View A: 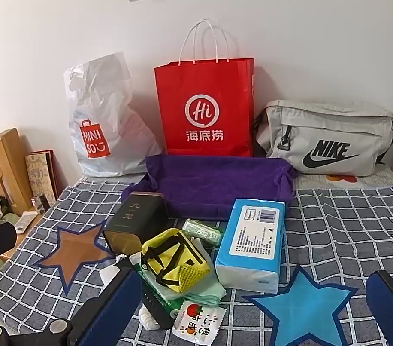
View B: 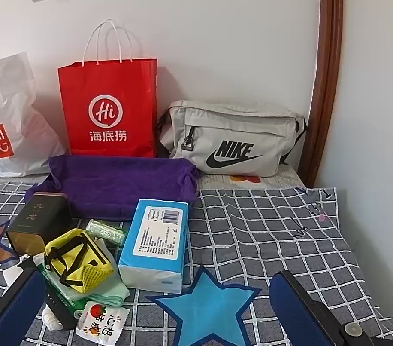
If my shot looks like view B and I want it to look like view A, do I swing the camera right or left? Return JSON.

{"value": "left"}

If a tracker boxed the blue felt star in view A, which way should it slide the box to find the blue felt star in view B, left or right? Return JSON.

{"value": "left"}

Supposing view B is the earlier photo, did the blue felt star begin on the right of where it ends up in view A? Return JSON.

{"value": "no"}

